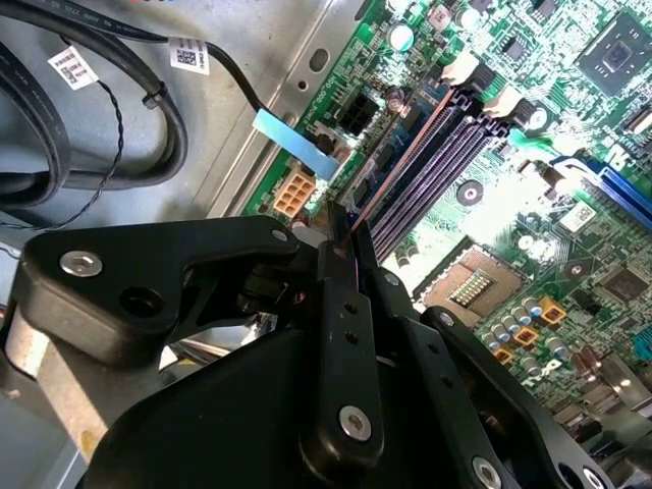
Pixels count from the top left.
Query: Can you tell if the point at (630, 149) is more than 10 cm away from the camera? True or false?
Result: True
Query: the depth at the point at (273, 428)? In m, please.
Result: 0.064 m
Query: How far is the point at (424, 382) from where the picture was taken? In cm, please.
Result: 8.0 cm
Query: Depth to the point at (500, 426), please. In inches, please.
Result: 3.7 in
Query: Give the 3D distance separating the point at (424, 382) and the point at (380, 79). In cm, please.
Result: 11.6 cm
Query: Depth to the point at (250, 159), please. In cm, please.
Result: 18.0 cm
